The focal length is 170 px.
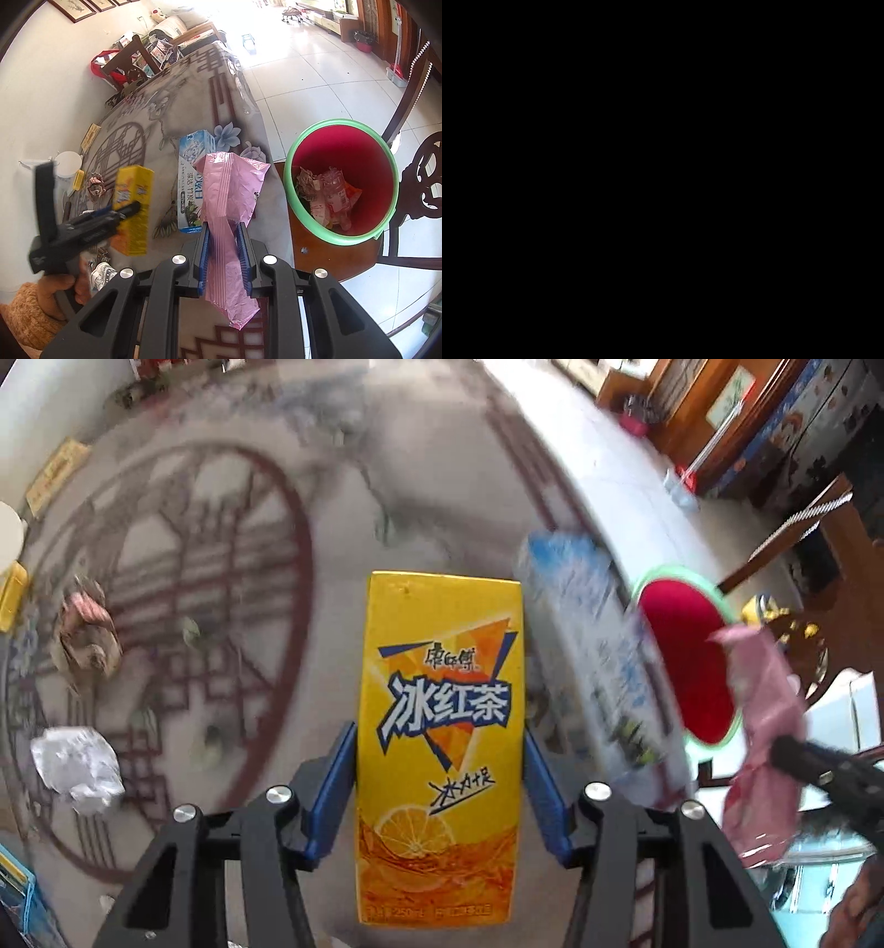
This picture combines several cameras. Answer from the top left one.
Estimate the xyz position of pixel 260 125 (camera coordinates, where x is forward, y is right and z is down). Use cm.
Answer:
(27.5, 6.7, -10.3)

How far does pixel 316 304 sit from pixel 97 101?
4.471ft

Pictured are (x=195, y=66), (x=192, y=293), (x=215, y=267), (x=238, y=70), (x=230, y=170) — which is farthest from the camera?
(x=195, y=66)

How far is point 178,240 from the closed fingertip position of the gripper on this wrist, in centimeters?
14.3

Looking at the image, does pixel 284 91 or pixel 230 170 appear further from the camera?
pixel 284 91

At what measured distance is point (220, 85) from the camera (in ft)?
1.10

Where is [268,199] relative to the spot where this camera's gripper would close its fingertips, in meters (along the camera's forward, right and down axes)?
(0.086, 0.060, -0.019)

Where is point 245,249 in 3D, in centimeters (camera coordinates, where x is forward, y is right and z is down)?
(8.7, 1.3, 3.4)

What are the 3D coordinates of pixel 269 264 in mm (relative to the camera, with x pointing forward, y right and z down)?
(72, 22, 37)

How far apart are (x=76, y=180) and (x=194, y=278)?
2.415 ft

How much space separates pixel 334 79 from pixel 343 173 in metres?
1.29

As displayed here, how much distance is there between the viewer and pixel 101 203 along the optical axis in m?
0.39

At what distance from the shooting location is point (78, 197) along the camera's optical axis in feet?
1.68

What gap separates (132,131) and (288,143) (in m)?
0.92

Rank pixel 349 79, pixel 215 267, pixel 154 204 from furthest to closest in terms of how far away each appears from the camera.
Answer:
pixel 349 79, pixel 154 204, pixel 215 267

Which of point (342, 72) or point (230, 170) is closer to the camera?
point (230, 170)

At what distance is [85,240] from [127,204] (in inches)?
3.39

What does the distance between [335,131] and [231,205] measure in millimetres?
317

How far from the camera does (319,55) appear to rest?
46.42 inches

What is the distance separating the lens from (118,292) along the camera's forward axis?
4.9 centimetres

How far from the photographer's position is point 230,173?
4.98 inches

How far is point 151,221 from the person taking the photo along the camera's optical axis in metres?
0.28

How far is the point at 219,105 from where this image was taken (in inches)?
12.18

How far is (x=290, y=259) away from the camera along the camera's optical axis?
0.631 ft

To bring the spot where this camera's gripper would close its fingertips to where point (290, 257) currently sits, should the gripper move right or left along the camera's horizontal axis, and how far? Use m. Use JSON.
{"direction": "right", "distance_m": 0.090}

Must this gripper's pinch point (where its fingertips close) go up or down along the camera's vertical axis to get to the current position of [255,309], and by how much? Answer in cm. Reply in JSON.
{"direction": "down", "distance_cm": 6.1}

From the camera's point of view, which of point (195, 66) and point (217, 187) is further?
point (195, 66)
